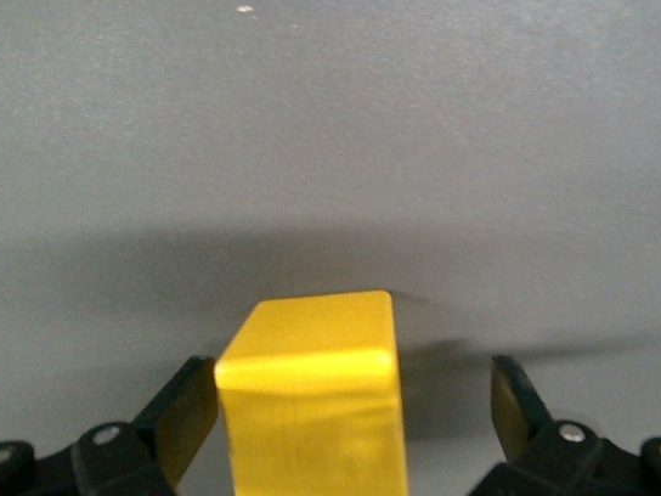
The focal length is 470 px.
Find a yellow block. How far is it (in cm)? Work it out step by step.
Pixel: (308, 373)
Opposite edges: (224, 408), (400, 392)
Apparent size = √((400 - 224)² + (408 - 392)²) = 177 px
Physical size ≈ 4.6 cm
Depth = focal length × physical size / apparent size = 470 × 4.6 / 177 = 12.2 cm
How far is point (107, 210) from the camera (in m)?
0.167
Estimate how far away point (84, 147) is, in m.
0.163
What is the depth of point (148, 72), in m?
0.160
